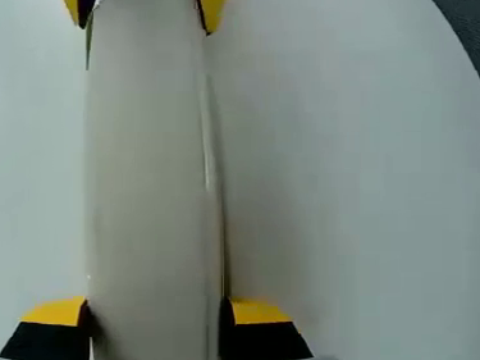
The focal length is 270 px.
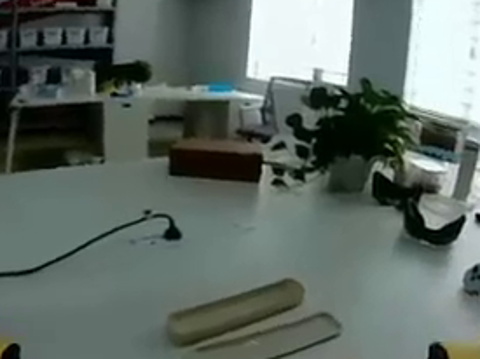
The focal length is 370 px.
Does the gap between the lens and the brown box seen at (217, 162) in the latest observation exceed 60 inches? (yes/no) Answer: no
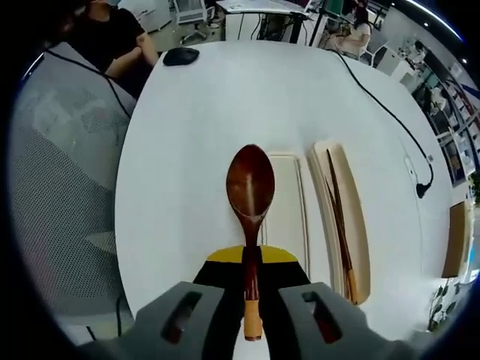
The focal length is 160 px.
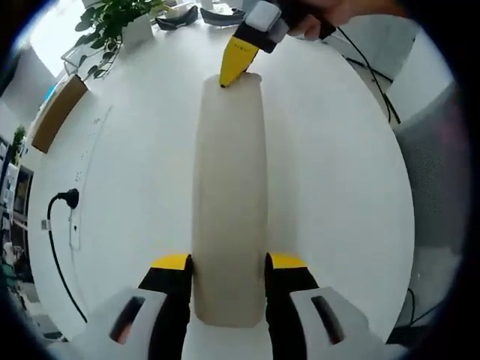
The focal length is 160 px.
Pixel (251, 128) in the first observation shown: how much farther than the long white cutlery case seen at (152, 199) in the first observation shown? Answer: Pixel (251, 128) in the first observation shown is farther by 1.6 inches.
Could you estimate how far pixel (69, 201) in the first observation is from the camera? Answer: The depth is 4.8 inches.
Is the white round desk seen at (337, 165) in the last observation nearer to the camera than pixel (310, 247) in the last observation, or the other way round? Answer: That would be pixel (310, 247) in the last observation.
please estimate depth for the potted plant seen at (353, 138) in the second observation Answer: Roughly 44.1 inches from the viewpoint.
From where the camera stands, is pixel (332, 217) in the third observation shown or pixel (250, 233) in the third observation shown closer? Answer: Pixel (250, 233) in the third observation shown, by the look of it.
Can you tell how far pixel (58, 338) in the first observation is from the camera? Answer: It's about 2.4 inches away.
